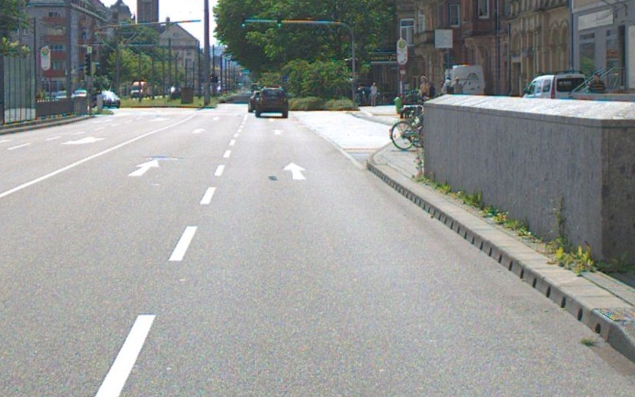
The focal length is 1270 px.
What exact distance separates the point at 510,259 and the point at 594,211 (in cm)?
103

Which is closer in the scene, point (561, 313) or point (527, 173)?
point (561, 313)

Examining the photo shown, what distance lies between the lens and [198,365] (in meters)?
7.38

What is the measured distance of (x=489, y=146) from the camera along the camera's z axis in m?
15.8

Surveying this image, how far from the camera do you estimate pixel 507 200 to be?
14.9m

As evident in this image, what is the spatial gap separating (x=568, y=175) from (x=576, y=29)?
45198 millimetres

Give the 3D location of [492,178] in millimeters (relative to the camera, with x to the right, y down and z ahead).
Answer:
(2165, -246, 15790)

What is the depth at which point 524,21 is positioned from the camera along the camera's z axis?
212ft

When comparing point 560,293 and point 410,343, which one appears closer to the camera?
point 410,343

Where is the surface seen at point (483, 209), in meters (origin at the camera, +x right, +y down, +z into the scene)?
(2.06, 0.13, 15.86)

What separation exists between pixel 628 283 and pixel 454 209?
6308mm

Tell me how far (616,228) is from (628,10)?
39069 millimetres

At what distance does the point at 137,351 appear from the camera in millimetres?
7672

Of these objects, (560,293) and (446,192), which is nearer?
(560,293)

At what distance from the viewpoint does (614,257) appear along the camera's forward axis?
10.6 meters

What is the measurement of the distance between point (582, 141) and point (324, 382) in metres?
5.27

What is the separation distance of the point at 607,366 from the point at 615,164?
3475 millimetres

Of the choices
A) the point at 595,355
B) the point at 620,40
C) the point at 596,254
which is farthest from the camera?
the point at 620,40

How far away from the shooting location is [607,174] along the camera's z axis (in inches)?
419

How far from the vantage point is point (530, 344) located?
8.08 m

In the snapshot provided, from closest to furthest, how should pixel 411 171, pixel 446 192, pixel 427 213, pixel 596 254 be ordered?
pixel 596 254 → pixel 427 213 → pixel 446 192 → pixel 411 171

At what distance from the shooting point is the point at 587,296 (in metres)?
9.21

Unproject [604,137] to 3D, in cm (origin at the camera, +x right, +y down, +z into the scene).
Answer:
(239, -49, 1065)
